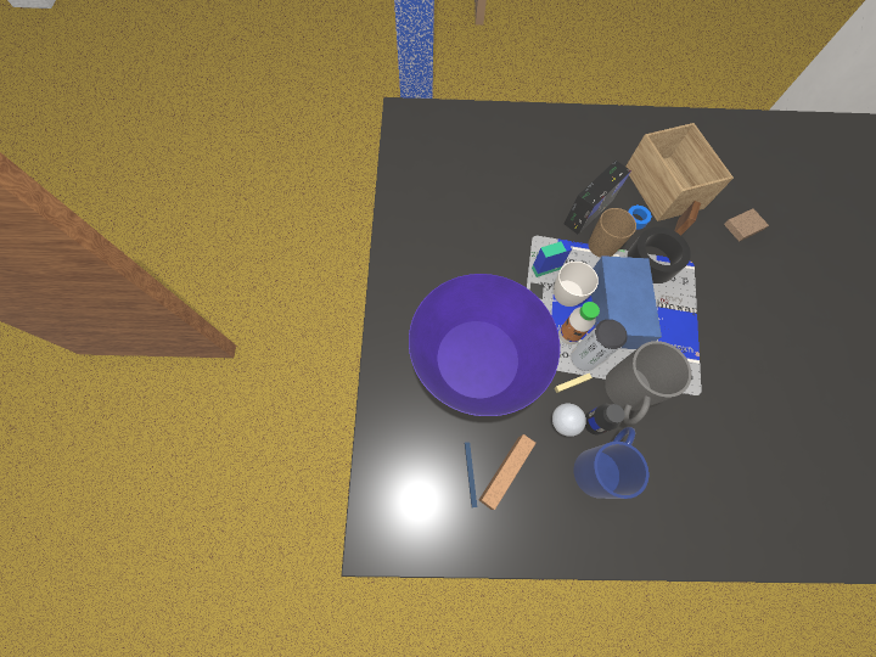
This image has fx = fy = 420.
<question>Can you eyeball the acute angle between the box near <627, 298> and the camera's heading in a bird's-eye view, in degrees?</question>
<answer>Roughly 1°.</answer>
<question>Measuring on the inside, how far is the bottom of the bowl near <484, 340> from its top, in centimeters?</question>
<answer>Roughly 10 centimeters.</answer>
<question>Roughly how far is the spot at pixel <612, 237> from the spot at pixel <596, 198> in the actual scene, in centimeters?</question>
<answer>Roughly 9 centimeters.</answer>
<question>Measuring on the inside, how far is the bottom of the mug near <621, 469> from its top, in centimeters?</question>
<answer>Roughly 9 centimeters.</answer>
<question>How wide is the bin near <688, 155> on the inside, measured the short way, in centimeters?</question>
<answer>Roughly 11 centimeters.</answer>
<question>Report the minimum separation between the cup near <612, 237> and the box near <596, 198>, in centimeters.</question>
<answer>Roughly 2 centimeters.</answer>
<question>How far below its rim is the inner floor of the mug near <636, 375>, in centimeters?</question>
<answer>Roughly 12 centimeters.</answer>
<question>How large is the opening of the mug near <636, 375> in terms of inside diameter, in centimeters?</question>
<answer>Roughly 9 centimeters.</answer>
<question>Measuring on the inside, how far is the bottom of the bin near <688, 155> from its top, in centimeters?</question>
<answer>Roughly 9 centimeters.</answer>
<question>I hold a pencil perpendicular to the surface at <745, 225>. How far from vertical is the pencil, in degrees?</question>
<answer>Roughly 1°.</answer>
